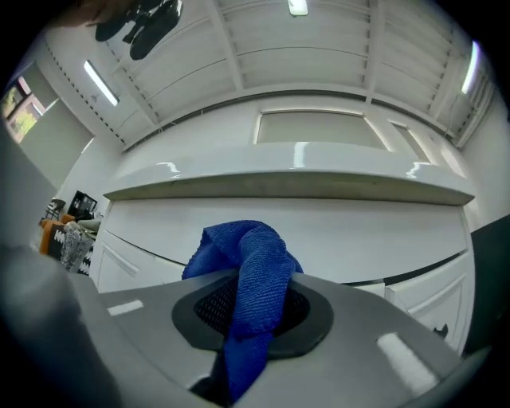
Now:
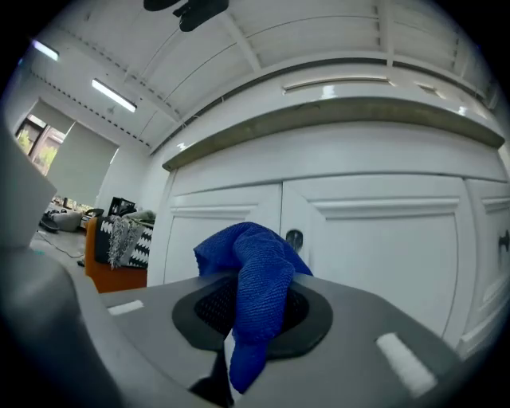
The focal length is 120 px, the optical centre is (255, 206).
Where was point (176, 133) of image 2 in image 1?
[151, 136]
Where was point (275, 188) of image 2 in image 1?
[150, 262]
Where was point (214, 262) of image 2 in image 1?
on the gripper
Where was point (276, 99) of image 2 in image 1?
[167, 165]
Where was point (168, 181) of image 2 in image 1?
[106, 211]
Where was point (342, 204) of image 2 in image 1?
hidden
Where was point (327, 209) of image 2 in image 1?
hidden
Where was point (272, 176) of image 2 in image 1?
[150, 250]
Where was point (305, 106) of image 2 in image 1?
[178, 184]
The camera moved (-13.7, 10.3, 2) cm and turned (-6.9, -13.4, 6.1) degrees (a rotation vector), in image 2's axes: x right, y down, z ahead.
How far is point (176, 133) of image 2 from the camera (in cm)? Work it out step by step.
Match in image 1: (151, 136)
Lens distortion: too large to triangulate
Depth ≈ 229.9 cm
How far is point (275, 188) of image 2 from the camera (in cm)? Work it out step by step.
Match in image 1: (150, 262)
Lens distortion: too large to triangulate
Depth ≈ 15.6 cm
